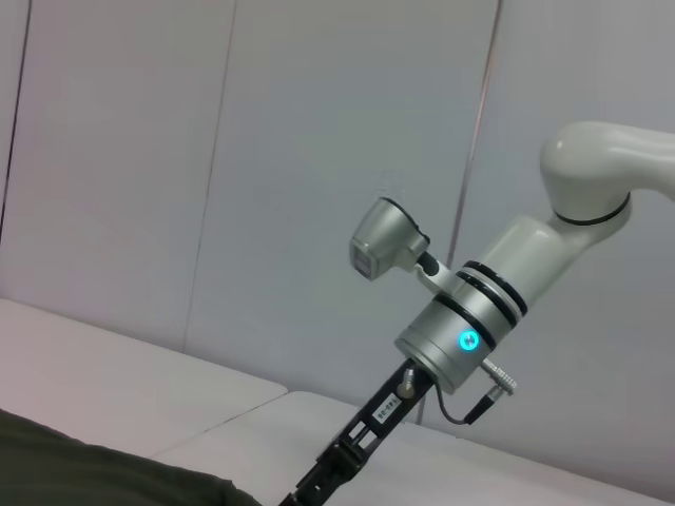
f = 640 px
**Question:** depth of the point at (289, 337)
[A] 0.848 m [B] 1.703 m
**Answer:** [A] 0.848 m

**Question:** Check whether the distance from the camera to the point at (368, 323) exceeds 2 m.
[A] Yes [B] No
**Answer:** [B] No

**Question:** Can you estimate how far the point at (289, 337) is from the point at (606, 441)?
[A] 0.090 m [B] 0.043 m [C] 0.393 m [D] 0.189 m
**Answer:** [C] 0.393 m

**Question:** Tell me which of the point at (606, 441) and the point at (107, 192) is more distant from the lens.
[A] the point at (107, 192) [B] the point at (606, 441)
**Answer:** [A] the point at (107, 192)

